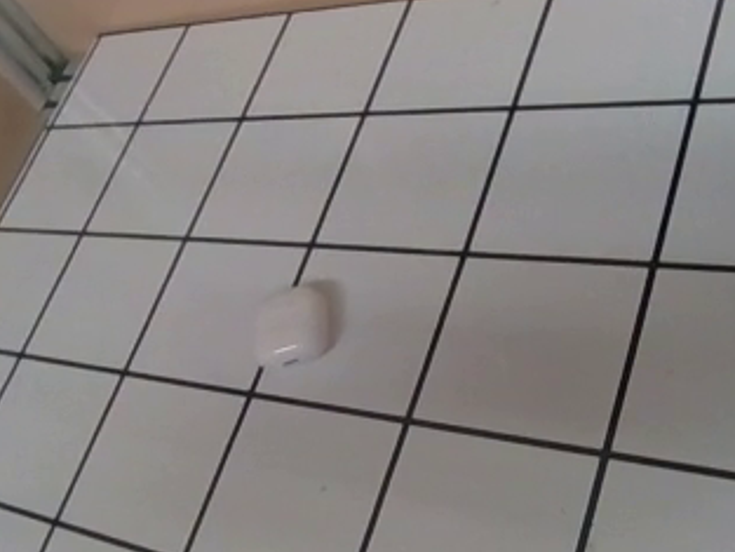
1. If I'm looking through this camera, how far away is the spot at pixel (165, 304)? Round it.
23 inches
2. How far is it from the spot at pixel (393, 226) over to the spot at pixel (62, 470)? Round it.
10 inches
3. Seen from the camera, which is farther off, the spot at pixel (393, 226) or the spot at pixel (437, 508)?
the spot at pixel (393, 226)
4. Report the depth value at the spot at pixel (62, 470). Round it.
21 inches
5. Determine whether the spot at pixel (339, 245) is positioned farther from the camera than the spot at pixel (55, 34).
no
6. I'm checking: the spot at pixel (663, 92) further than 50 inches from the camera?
no
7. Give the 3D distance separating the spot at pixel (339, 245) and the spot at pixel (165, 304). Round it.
5 inches
